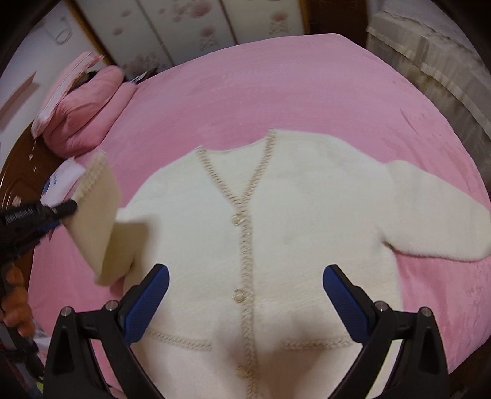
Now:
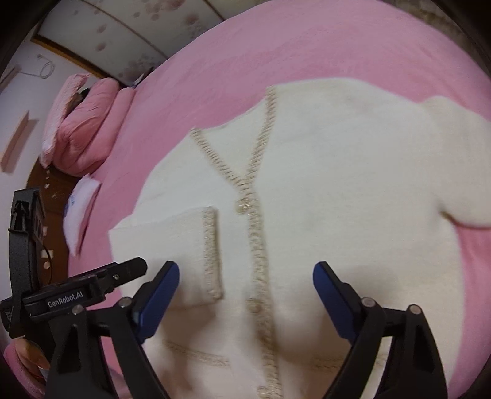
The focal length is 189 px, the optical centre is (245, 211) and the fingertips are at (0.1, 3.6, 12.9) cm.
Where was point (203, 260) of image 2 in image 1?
[196, 257]
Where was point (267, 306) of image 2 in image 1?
[250, 296]
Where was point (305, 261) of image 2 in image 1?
[282, 265]
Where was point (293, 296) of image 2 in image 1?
[271, 289]
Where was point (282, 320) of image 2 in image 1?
[261, 308]
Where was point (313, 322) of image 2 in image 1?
[286, 310]
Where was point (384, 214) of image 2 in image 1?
[342, 239]
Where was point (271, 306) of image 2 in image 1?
[253, 296]
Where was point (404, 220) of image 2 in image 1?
[356, 244]
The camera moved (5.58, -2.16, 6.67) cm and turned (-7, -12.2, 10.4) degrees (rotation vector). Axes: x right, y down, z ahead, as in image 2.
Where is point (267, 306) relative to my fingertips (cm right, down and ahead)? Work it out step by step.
In image 1: (250, 296)
Lens distortion: small
With the camera's turn undone = (250, 296) rotated by (7, 12.2, -10.4) degrees = (303, 266)
Shift in y = 266 - 306 = -40 px
Pixels from centre = 266 - 211 = 55 px
Depth = (focal length * move down - pixels from centre * move ahead) / shift = (189 * (-2.16) - 55 * 6.67) / (-40) = (-408.24 - 366.85) / (-40) = -775.09 / (-40) = 19.4 cm
Right of the camera ≈ 2.5 cm
Down from the camera ≈ 10.8 cm
From the fingertips = (right, down, depth) - fingertips = (2.5, 10.8, 19.4) - (0.1, 3.6, 12.9) = (2.4, 7.2, 6.5) cm
If I closed now, would that point be between the fingertips? no
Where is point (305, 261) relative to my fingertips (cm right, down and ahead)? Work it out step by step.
In image 1: (282, 265)
Lens distortion: small
With the camera's turn undone = (282, 265) rotated by (7, 12.2, -10.4) degrees = (332, 232)
Shift in y = 232 - 261 = -29 px
Pixels from centre = 232 - 211 = 21 px
Depth = (focal length * move down - pixels from centre * move ahead) / shift = (189 * (-2.16) - 21 * 6.67) / (-29) = (-408.24 - 140.07) / (-29) = -548.31 / (-29) = 18.9 cm
Right of the camera ≈ 6.4 cm
Down from the camera ≈ 5.3 cm
From the fingertips = (right, down, depth) - fingertips = (6.4, 5.3, 18.9) - (0.1, 3.6, 12.9) = (6.3, 1.7, 6.0) cm
If I closed now, would that point be between the fingertips? no
